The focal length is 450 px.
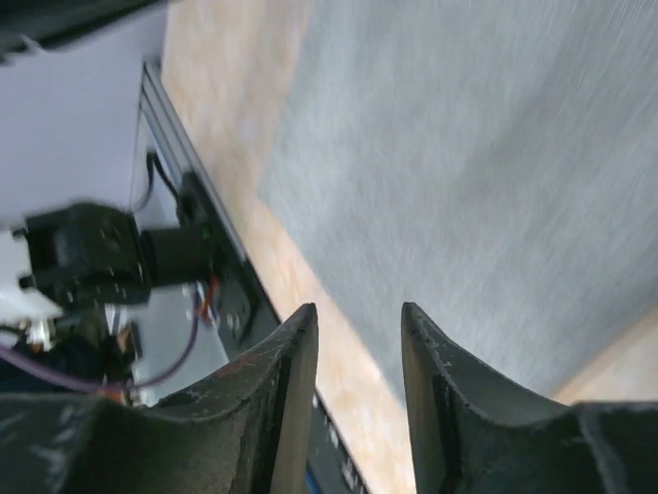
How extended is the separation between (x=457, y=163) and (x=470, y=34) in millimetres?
56

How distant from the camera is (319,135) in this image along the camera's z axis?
300 mm

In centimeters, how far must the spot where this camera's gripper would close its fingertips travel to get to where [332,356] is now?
17.8

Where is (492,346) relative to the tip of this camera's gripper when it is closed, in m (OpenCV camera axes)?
(0.066, 0.025, 0.052)

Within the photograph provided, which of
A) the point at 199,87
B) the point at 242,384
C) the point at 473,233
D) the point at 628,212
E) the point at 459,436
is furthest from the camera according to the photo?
the point at 199,87

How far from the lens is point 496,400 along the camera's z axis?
0.070 metres

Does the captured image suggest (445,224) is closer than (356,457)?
Yes

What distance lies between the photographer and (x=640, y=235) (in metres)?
0.144

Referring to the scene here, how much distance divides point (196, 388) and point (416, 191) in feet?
0.564

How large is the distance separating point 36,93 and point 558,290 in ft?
2.131

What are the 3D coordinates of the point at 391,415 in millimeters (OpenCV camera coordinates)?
(39, 104, 271)

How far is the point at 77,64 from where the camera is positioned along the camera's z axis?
1.904 feet

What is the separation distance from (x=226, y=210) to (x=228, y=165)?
45mm

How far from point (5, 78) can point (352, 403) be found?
0.561 m

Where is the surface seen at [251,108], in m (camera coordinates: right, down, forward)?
(-0.064, -0.115, 0.378)

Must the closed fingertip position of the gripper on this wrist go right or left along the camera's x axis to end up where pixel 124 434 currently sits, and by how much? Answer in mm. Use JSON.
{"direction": "left", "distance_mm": 25}

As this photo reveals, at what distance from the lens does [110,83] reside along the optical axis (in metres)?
0.615

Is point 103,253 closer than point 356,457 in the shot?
No

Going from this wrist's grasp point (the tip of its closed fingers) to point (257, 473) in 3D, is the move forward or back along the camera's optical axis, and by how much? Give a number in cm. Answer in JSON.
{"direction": "back", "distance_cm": 8.9}

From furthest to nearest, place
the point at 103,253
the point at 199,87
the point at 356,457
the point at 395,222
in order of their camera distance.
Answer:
the point at 199,87
the point at 103,253
the point at 356,457
the point at 395,222

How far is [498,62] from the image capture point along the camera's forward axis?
0.182m

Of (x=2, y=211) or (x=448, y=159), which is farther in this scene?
(x=2, y=211)

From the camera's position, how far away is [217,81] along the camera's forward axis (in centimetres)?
42.9

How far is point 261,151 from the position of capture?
370mm

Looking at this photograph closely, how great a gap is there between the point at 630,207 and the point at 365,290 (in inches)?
6.33

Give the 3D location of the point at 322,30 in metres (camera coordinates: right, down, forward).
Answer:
(-0.004, -0.138, 0.284)

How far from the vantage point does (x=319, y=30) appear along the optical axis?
287mm
